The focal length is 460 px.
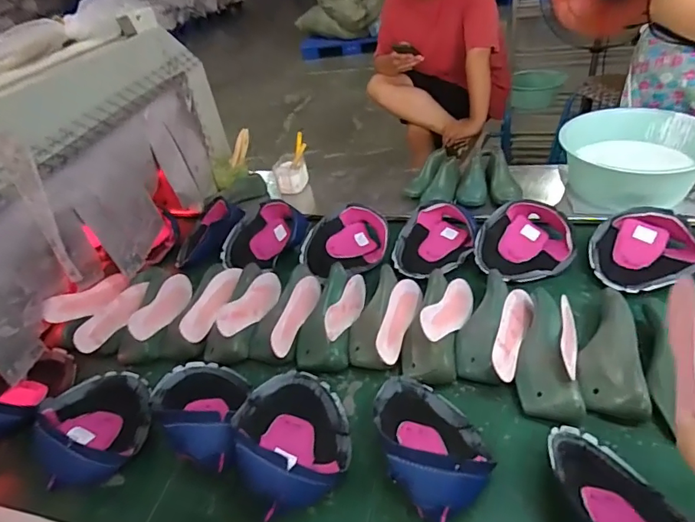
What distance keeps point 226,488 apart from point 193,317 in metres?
0.34

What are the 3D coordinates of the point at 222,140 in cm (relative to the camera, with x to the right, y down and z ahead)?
(-38.0, -36.6, 137.7)

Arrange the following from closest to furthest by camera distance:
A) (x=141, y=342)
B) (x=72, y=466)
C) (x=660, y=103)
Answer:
(x=72, y=466)
(x=141, y=342)
(x=660, y=103)

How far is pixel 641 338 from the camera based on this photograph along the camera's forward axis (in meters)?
0.75

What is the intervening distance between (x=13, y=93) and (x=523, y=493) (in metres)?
1.03

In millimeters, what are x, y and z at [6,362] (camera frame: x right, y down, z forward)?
(-568, 169, 767)

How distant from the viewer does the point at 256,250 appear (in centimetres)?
108.8

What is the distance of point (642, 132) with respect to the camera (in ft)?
3.67

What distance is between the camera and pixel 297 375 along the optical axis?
773 mm

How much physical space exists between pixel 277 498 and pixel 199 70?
1132 millimetres

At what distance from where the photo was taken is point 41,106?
823 millimetres

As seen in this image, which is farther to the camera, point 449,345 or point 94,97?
point 94,97

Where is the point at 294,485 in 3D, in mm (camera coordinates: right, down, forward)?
(-68, 287, 595)

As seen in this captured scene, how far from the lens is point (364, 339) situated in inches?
32.11

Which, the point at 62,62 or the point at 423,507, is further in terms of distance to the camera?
the point at 62,62

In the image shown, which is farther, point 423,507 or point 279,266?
point 279,266

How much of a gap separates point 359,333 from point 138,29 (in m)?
0.88

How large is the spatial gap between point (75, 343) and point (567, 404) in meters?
0.84

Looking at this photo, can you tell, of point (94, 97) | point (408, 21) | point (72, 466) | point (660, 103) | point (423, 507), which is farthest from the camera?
point (408, 21)

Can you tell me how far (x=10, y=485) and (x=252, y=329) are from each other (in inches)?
18.13

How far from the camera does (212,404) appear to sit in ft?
2.50

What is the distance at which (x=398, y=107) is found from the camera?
1926mm

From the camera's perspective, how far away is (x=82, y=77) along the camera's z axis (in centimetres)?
92.3
